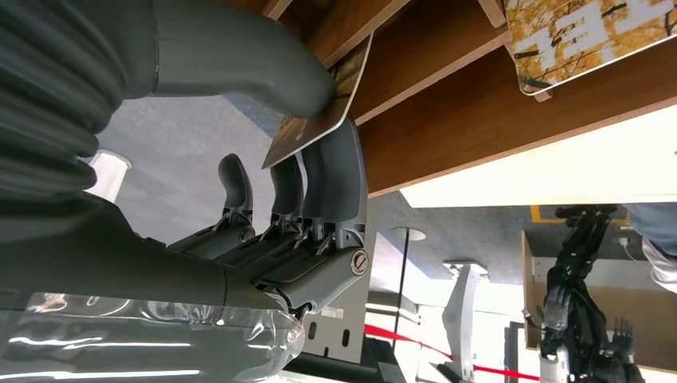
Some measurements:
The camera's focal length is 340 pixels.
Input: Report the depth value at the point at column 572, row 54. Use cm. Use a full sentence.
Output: The z-distance from the camera to the point at column 572, row 54 is 8 cm.
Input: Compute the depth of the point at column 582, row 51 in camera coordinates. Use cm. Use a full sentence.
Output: The estimated depth of the point at column 582, row 51 from the camera is 8 cm.
